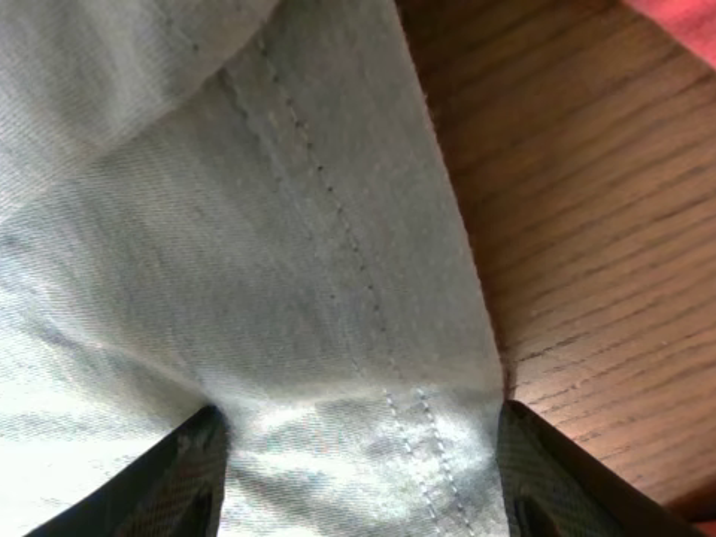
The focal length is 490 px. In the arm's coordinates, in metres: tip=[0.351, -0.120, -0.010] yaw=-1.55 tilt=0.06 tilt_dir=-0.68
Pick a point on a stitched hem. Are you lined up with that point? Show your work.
Stitched hem: pixel (334, 224)
Spot straight below the gripper: (357, 442)
Offset right in the image ≈ -0.004 m
Offset up in the image ≈ 0.046 m
Image right, in the arm's axes = (cos(yaw), sin(yaw)) = (cos(-1.55), sin(-1.55)) = (0.021, -1.000)
Image up, in the arm's axes = (-sin(yaw), cos(yaw)) = (1.000, 0.021)
Move = offset right · image right + offset up · image up = -0.004 · (0.021, -1.000) + 0.046 · (1.000, 0.021) = (0.046, 0.005) m
Target = tip + move = (0.351, -0.120) + (0.046, 0.005) = (0.397, -0.115) m
Distance to move = √(0.046² + 0.005²) = 0.046 m
Lined up (within 0.02 m)? 0.046 ≥ 0.02, so no
